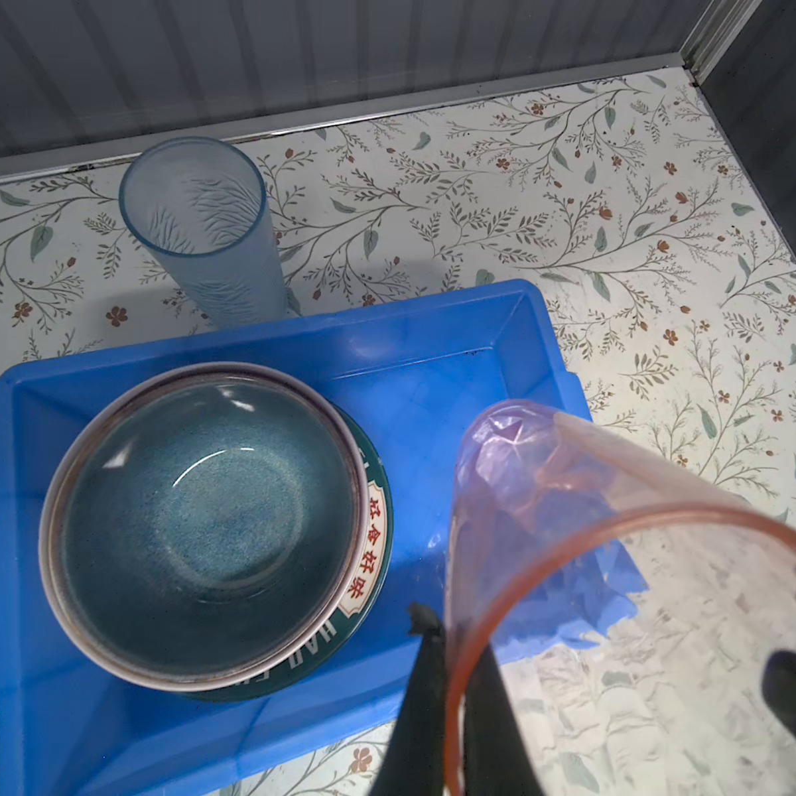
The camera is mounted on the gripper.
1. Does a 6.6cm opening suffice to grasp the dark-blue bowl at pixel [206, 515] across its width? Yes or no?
no
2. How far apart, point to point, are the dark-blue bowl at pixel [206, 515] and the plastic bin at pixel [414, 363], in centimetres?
20.6cm
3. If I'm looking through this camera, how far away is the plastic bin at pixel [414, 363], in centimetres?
41.4cm
